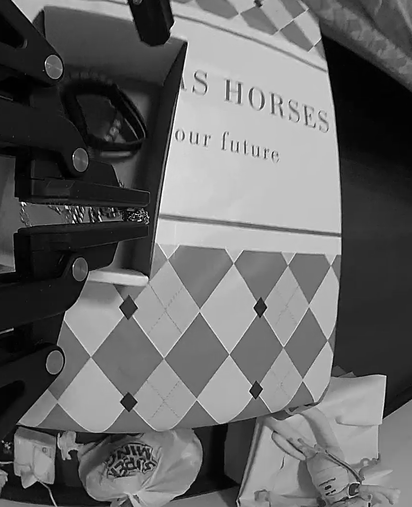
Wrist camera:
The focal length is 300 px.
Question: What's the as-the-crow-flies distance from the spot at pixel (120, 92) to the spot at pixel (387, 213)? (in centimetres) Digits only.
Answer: 115.3

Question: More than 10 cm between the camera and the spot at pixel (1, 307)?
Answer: no

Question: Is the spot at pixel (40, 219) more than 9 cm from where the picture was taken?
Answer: yes

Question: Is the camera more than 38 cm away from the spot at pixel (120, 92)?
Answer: no

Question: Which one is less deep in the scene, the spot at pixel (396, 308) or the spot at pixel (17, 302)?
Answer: spot at pixel (17, 302)

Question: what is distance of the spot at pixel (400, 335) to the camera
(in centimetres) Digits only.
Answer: 106.0

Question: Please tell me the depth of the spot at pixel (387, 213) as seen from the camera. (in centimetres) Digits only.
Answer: 104.0

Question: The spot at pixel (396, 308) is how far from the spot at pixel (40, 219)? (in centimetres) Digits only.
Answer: 126.8

